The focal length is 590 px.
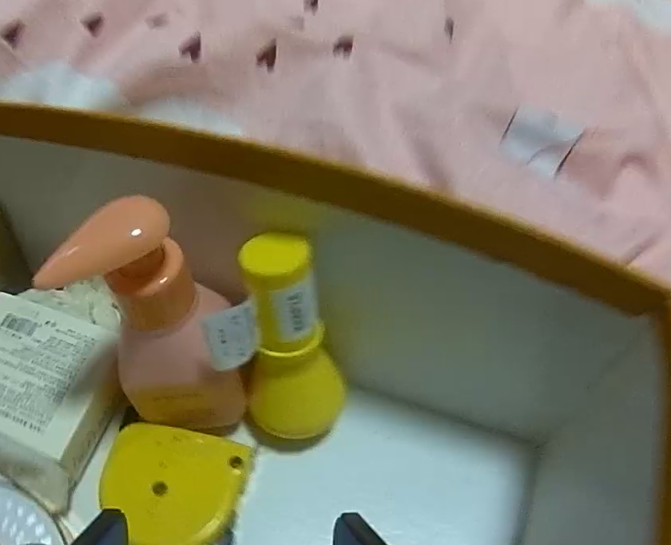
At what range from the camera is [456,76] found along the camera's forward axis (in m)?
0.340

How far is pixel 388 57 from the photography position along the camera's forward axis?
0.303 m

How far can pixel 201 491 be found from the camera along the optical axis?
200 mm

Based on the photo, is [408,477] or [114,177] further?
[408,477]

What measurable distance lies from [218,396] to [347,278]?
2.46 inches

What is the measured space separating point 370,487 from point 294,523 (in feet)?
0.109

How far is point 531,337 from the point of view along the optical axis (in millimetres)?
196

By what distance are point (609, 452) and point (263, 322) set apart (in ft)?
0.405

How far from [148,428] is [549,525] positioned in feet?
0.515

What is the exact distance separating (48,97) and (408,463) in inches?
9.72

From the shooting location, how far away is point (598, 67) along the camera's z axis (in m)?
0.387

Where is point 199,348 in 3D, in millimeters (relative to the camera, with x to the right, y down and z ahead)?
(-45, 25, 193)

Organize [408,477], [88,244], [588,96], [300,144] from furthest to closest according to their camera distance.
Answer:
[588,96]
[300,144]
[408,477]
[88,244]

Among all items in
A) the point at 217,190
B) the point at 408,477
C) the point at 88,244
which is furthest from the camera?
the point at 408,477

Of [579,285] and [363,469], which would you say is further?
[363,469]

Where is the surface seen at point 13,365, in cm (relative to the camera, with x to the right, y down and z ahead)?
(-12.6, 3.3, 21.0)

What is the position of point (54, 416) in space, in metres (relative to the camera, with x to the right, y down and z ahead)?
(-0.104, 0.052, 0.200)

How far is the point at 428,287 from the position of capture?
19.5cm

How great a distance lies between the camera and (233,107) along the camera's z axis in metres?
0.287

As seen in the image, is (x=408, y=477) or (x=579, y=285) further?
(x=408, y=477)

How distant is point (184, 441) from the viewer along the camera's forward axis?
0.210m

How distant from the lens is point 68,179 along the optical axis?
0.203 metres
